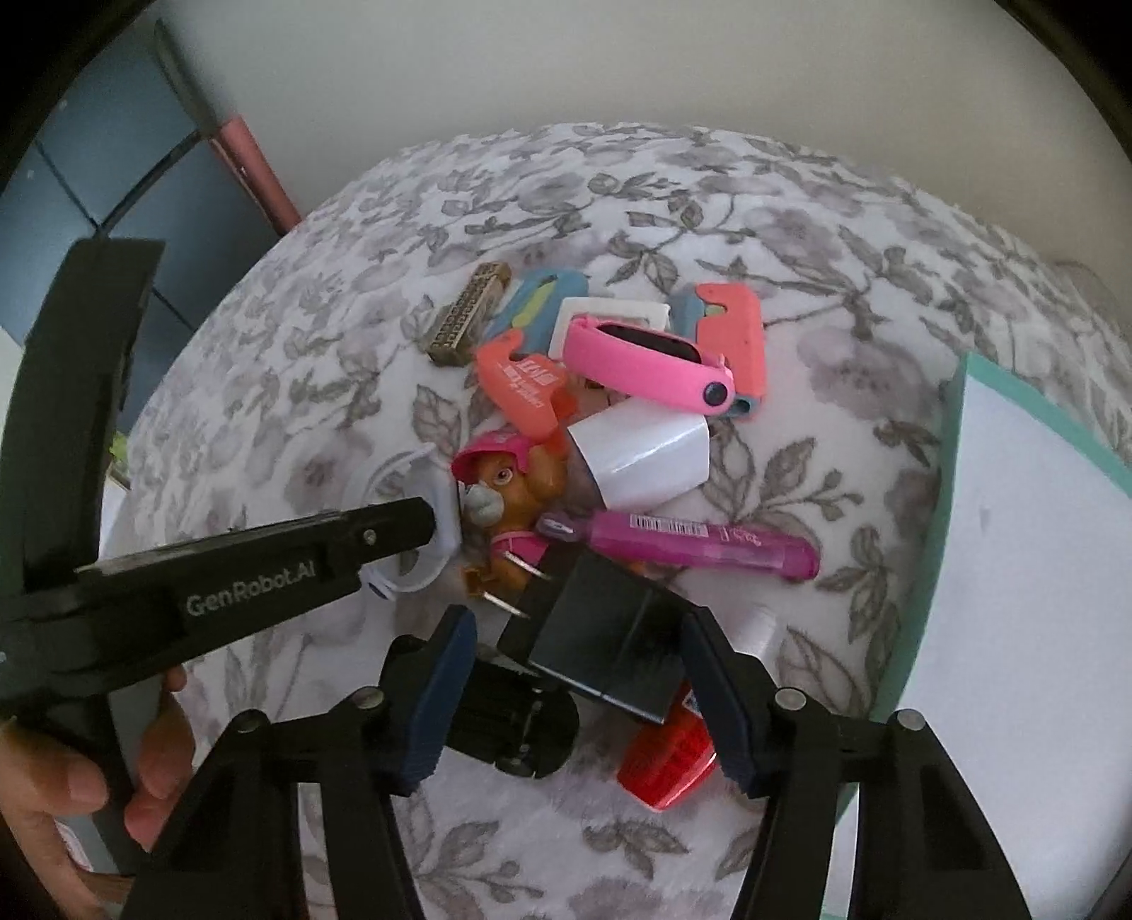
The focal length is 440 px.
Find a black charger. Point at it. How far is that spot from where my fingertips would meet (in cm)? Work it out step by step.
Where the fingertips would meet: at (577, 618), depth ≈ 12.9 cm
Black charger: at (591, 624), depth ≈ 11.1 cm
Ahead = object depth − fingertip depth = 11.1 − 12.9 = -1.8 cm
Right of the fingertips ≈ 0.4 cm
Down from the fingertips ≈ -0.3 cm
Total distance = √(ahead² + right² + down²) = √((-1.8)² + 0.4² + (-0.3)²) = 1.9 cm
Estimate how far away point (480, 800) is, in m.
0.13
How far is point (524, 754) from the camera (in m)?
0.12
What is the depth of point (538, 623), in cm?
10.8
